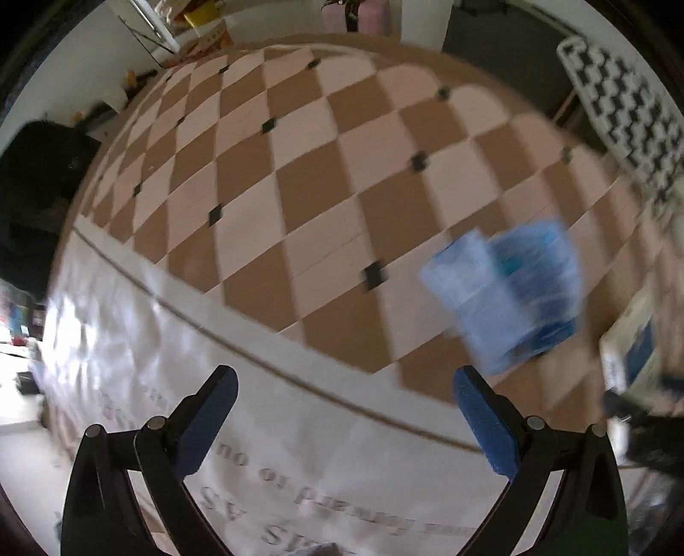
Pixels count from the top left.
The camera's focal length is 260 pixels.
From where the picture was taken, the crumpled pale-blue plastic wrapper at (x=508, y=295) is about 14.9cm away.
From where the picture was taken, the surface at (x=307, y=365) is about 16.0cm away.
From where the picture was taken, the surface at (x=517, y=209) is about 16.1cm away.
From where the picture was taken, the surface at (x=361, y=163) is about 17.8cm away.
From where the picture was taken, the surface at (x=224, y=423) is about 15.9cm away.
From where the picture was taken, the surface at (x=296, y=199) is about 17.9cm away.
